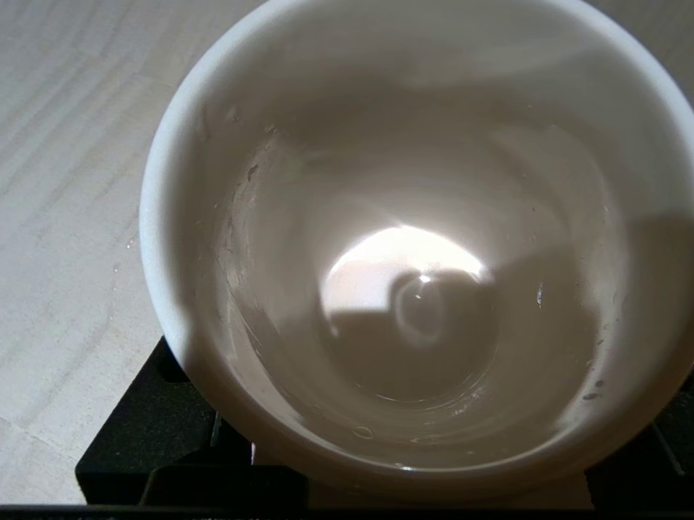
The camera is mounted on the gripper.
Operator: How far is the point at [61, 76] from me, looking through this camera? Answer in cm. Reply in plain English.
Robot: The distance from the camera to the point at [61, 76] comes out to 19.1 cm.
Operator: i need the depth for the point at [475, 297]
Answer in cm. Reply in plain English.
Robot: In this image, the depth of the point at [475, 297] is roughly 12.6 cm.
Operator: Compute the depth of the point at [214, 82] in camera coordinates. Answer in cm. Reply in plain English.
Robot: Judging by eye, the point at [214, 82] is 6.5 cm from the camera.
Operator: Find the depth of the point at [90, 331]. Answer in cm. Reply in plain English.
Robot: Looking through the camera, the point at [90, 331] is about 16.2 cm away.
Operator: Which of the two, the point at [253, 143] or the point at [403, 328], is further from the camera? Reply in plain English.
Robot: Of the point at [253, 143] and the point at [403, 328], the one with the larger depth is the point at [403, 328].
